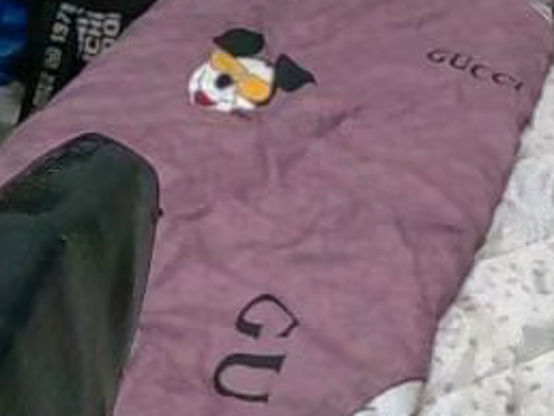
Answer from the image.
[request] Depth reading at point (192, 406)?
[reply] About 49.4 cm
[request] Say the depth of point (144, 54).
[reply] About 84.9 cm
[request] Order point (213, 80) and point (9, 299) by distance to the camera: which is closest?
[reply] Point (9, 299)
